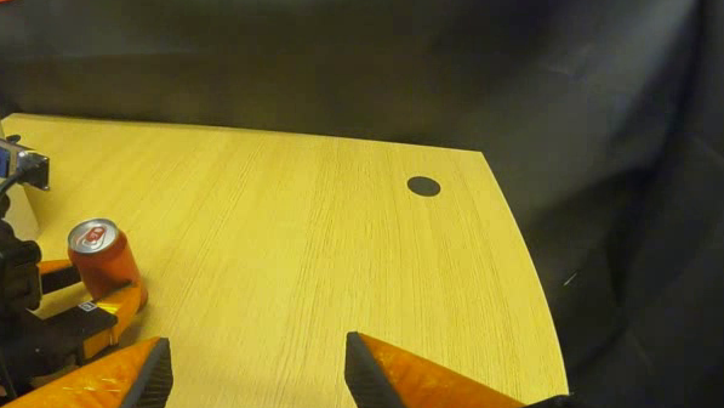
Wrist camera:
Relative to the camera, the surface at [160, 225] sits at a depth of 45.8 centimeters.
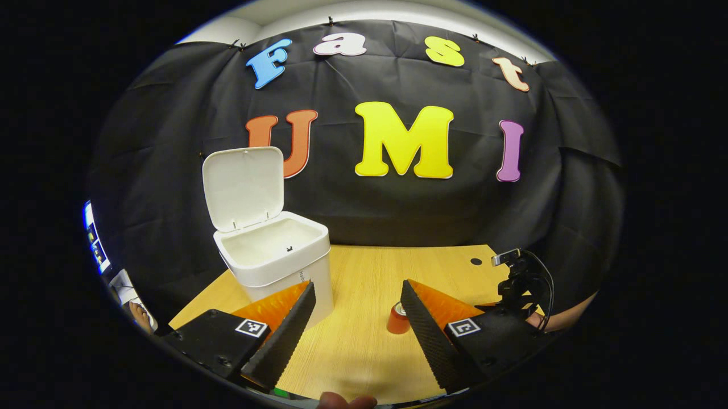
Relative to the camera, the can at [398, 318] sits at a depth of 31.6 centimeters.
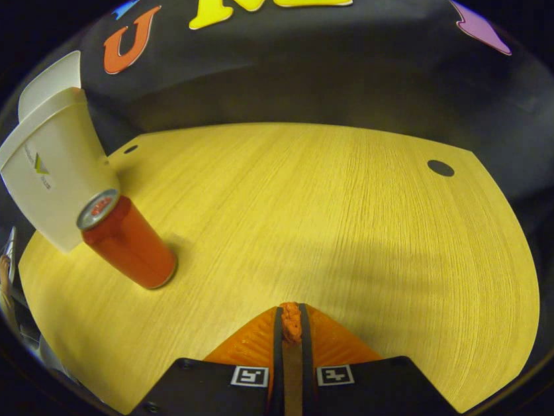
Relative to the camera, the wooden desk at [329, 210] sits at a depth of 24.5 centimeters.
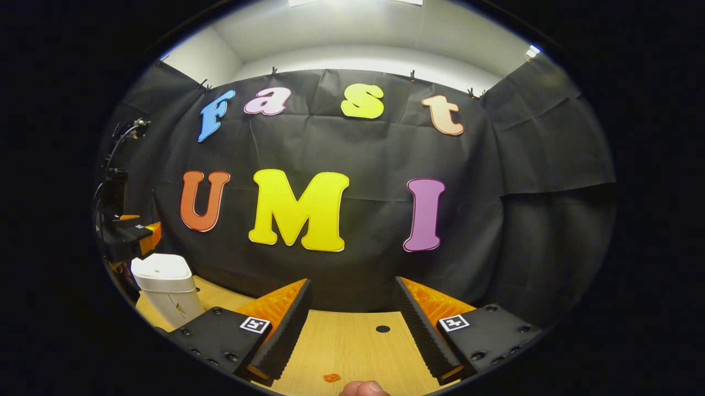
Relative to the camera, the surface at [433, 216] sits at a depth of 59.7 centimeters.
